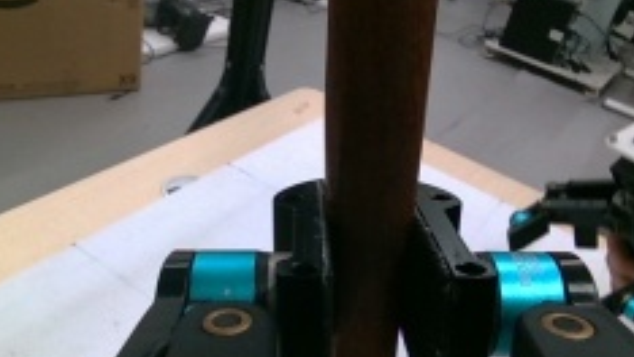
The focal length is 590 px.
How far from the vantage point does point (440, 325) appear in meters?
0.077

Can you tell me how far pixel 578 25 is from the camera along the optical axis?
341.1 centimetres

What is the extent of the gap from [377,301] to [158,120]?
2.007 metres

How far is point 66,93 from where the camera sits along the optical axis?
2008mm

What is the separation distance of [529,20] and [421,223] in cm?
357.5

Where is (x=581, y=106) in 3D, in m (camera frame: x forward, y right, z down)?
(3.095, 1.369, -0.371)

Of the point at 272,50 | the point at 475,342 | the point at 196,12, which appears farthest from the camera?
the point at 272,50

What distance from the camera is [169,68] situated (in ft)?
7.803

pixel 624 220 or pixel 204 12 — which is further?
pixel 204 12

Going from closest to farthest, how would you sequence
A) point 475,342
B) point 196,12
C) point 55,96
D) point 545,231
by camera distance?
point 475,342, point 545,231, point 55,96, point 196,12

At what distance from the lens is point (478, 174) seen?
77.4cm

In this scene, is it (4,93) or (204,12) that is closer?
(4,93)

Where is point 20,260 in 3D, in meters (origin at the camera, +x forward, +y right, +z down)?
(0.465, -0.239, 0.067)

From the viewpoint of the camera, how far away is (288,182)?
0.631 metres

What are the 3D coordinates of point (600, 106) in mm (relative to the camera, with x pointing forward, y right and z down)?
(3168, 1502, -380)

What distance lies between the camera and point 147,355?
0.069 m

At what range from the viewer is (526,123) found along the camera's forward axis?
8.999ft

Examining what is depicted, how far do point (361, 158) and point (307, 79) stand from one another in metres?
2.588

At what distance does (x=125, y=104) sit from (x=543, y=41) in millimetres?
2373

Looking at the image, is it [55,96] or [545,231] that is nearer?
[545,231]

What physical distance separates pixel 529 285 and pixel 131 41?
2.138 metres

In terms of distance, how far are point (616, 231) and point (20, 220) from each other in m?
0.499

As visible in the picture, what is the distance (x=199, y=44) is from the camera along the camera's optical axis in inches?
102.59
